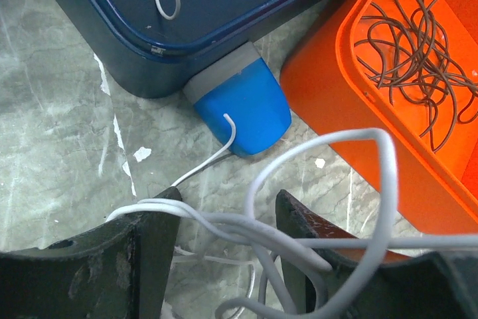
**Is the end effector offset to the right relative to the navy tray at x=153, y=50?**
yep

**is the robot's hand on the left or right of the orange tray at x=325, y=83 in this shot?**
left

**Which way must the blue eraser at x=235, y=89 move to reach the navy tray at x=153, y=50, left or right?**
left

**Does moving the navy tray at x=153, y=50 to where the blue eraser is mean moving it farther from the camera or closer to the camera?**
farther

**If a person carried the navy tray at x=153, y=50 to the orange tray at x=325, y=83, would they be moving it farther from the camera or closer to the camera?**
farther

